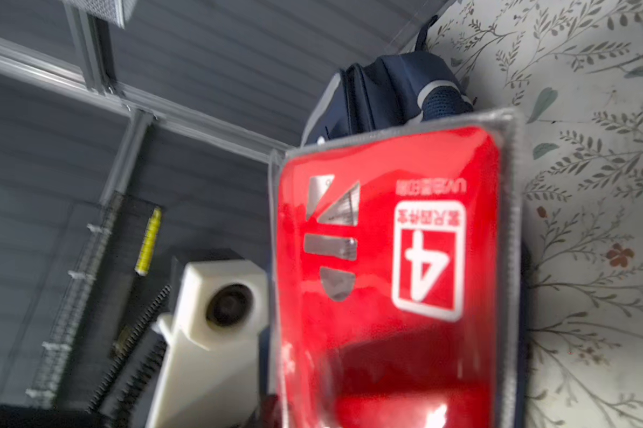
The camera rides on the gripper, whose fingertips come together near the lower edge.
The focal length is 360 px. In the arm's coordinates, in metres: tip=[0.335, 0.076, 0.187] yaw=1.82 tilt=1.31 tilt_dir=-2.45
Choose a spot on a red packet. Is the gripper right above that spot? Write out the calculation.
Red packet: at (396, 205)
Spot straight below the gripper: (371, 414)
Offset right in the picture ≈ 0.038 m
Offset up in the picture ≈ 0.033 m
Picture right, in the arm's axes = (cos(yaw), sin(yaw)) = (cos(1.82), sin(1.82)) = (-0.247, 0.969)
Picture up, in the arm's axes = (-sin(yaw), cos(yaw)) = (-0.969, -0.247)
Move = offset right × picture right + offset up × picture up = 0.038 × (-0.247, 0.969) + 0.033 × (-0.969, -0.247) = (-0.041, 0.029) m
Target = tip + move = (0.335, 0.076) + (-0.041, 0.029) = (0.294, 0.105) m
Length of the move = √((-0.041)² + 0.029²) = 0.050 m
Lined up (within 0.02 m)? 0.050 ≥ 0.02, so no
